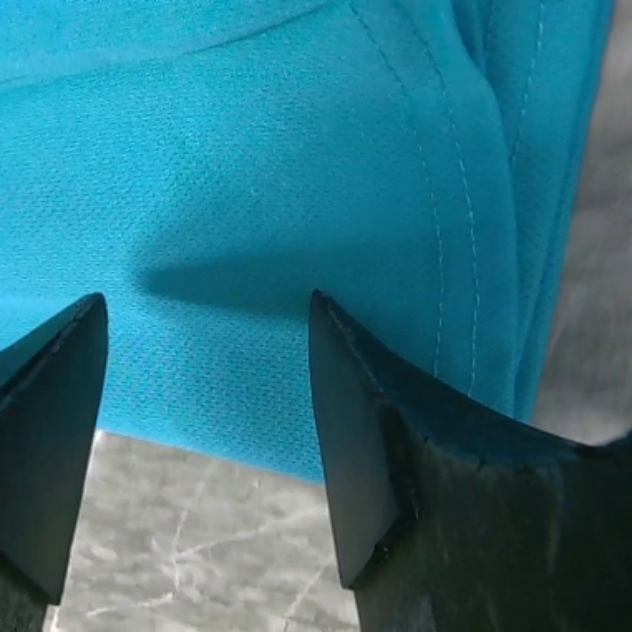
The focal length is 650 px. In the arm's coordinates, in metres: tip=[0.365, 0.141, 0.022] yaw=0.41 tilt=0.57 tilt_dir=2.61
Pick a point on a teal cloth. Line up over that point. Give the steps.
Teal cloth: at (199, 80)
Going straight down, the gripper lands at: (216, 299)
Gap right in the image ≈ -0.004 m
Gap up in the image ≈ 0.051 m
Image right, in the arm's axes = (cos(yaw), sin(yaw)) = (cos(0.41), sin(0.41)) = (0.917, 0.399)
Image up, in the arm's axes = (-sin(yaw), cos(yaw)) = (-0.399, 0.917)
Move = gap right * image right + gap up * image up = -0.004 * (0.917, 0.399) + 0.051 * (-0.399, 0.917) = (-0.024, 0.045) m
Goal = tip + move = (0.365, 0.141) + (-0.024, 0.045) = (0.341, 0.186) m
Length of the move = sqrt((-0.024)^2 + 0.045^2) = 0.051 m
Lined up before moving (within 0.02 m)? 0.051 >= 0.02, so no
